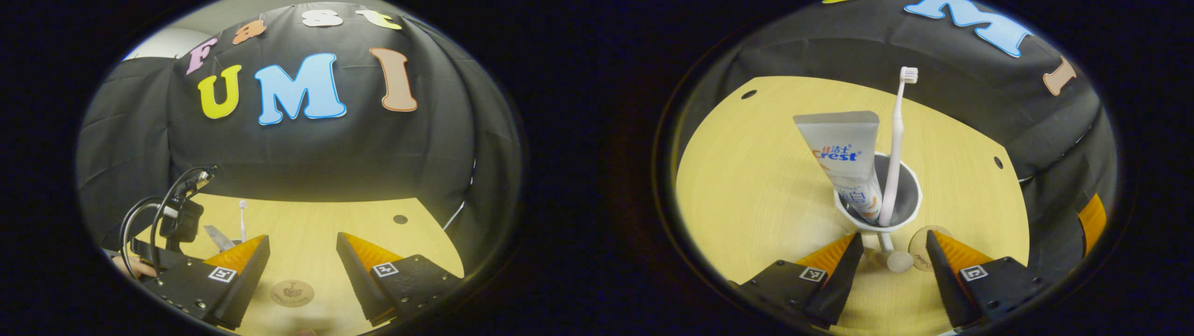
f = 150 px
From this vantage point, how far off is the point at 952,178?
About 0.329 metres

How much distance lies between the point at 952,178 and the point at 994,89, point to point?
About 0.368 metres

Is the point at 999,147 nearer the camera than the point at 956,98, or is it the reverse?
The point at 956,98

